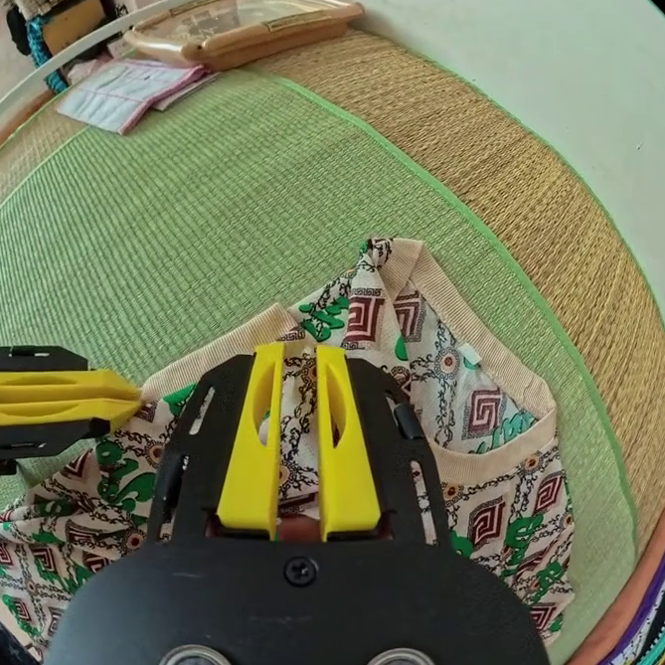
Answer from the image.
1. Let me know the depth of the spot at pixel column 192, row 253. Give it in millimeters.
250 millimeters.
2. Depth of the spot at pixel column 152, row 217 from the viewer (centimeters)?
25.9 centimeters.
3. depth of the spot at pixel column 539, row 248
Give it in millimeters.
282 millimeters.
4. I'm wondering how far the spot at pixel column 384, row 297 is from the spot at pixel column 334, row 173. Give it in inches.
6.1 inches.
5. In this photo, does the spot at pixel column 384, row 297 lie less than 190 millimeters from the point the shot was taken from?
No.
